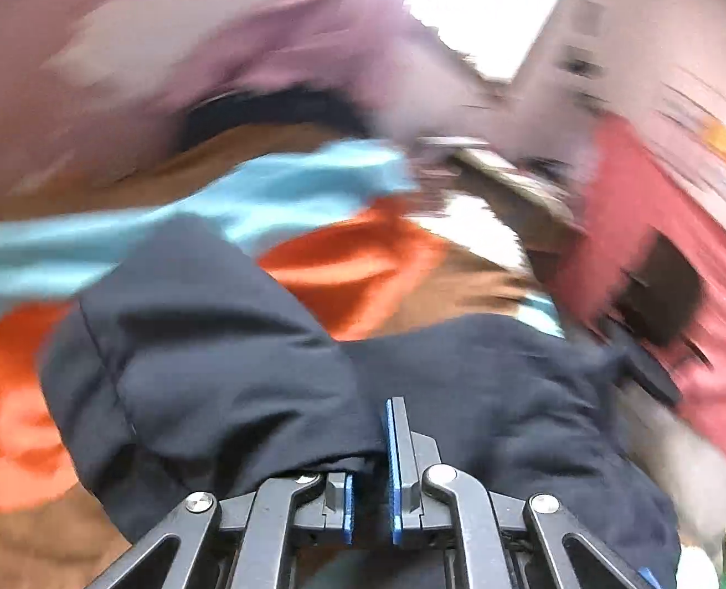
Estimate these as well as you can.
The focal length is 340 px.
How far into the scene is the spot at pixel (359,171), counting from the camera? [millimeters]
about 493 mm

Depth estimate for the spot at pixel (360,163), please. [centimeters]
about 49.4 cm

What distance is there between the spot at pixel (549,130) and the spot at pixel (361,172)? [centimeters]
about 140.4 cm

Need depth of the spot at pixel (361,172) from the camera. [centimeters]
about 49.4 cm

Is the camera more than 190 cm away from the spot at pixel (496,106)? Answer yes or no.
no

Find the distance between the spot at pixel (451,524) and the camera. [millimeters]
about 64 mm

